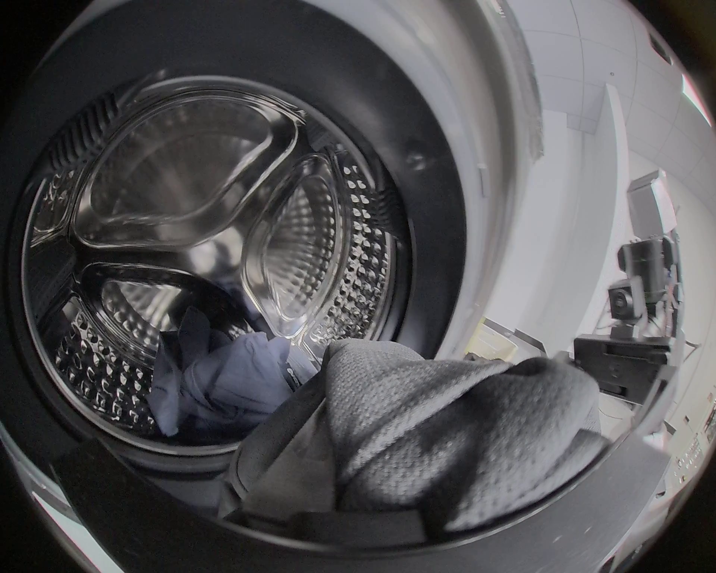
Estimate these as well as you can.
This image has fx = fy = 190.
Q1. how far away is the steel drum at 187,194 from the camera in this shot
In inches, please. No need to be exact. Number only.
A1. 8

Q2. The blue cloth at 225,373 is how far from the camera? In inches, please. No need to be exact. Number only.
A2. 7

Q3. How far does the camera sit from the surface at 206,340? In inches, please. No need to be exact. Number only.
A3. 9

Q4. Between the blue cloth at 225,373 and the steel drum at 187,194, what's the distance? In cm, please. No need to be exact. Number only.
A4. 24

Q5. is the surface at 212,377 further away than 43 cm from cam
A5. no

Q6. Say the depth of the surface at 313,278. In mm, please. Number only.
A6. 432

